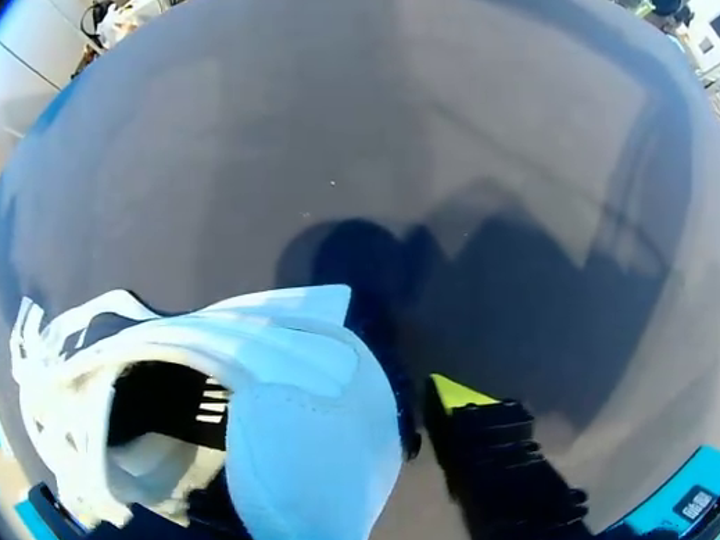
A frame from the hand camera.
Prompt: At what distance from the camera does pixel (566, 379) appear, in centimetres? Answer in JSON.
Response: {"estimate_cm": 14.0}

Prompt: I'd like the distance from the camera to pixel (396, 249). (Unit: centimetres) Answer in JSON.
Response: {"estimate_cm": 15.0}

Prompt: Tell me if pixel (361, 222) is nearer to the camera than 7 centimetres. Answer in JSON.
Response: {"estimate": false}

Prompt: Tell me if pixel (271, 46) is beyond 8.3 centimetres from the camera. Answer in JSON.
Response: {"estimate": true}

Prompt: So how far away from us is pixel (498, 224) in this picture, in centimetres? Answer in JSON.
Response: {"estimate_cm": 14.8}

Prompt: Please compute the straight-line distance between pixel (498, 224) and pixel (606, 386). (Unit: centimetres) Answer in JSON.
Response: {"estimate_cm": 14.3}

